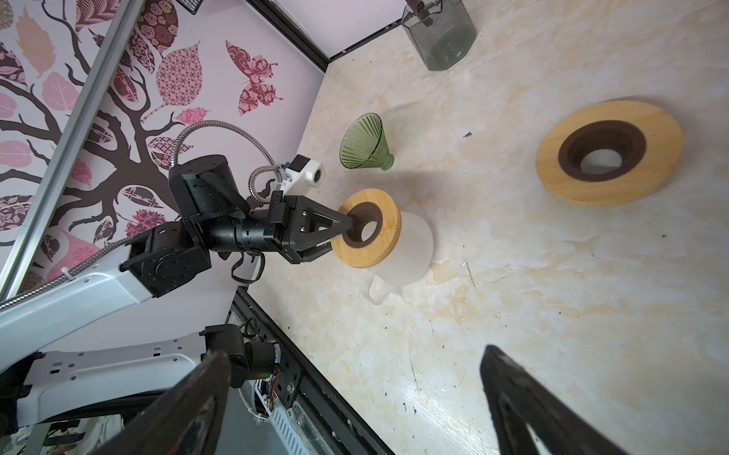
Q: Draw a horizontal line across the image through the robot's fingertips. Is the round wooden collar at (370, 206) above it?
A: Yep.
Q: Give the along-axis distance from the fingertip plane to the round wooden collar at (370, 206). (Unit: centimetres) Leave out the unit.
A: 24.5
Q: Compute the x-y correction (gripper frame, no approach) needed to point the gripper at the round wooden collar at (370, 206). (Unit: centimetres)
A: 2.5 to the right, 5.3 down
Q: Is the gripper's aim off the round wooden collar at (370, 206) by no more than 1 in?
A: Nope.
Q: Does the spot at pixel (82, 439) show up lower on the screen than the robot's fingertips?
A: Yep.
